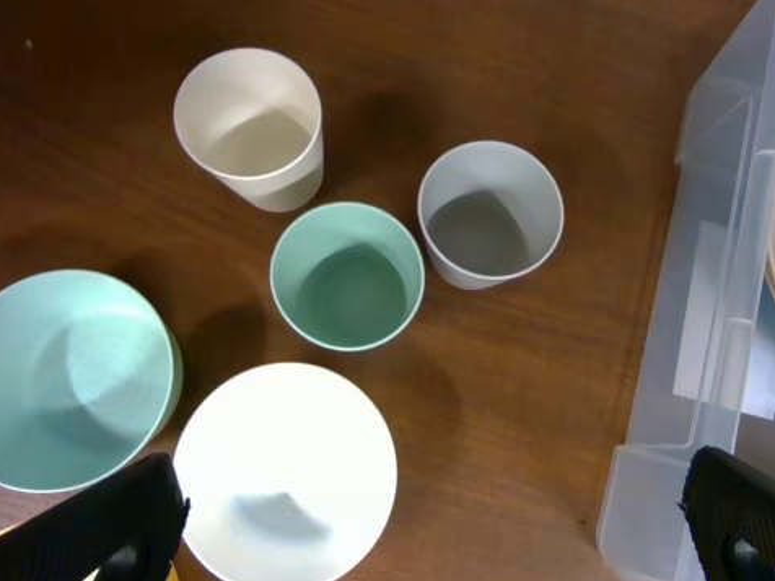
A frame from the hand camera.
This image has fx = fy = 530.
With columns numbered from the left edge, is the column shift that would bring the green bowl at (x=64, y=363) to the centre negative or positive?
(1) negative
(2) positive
(2)

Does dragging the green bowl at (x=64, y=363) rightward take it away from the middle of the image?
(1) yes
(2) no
(2)

